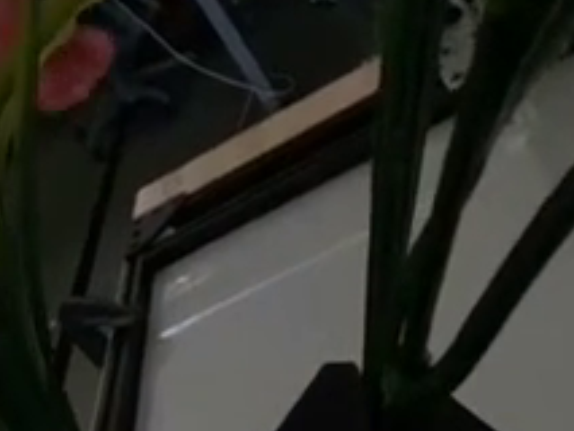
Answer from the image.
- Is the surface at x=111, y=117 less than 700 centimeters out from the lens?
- yes
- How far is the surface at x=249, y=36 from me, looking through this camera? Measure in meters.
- 3.637 meters
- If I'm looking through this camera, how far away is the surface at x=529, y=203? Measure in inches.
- 21.2 inches
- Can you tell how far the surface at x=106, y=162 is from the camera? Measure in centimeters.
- 361.0 centimeters
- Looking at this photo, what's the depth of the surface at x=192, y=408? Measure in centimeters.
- 56.3 centimeters
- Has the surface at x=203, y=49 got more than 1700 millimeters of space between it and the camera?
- yes
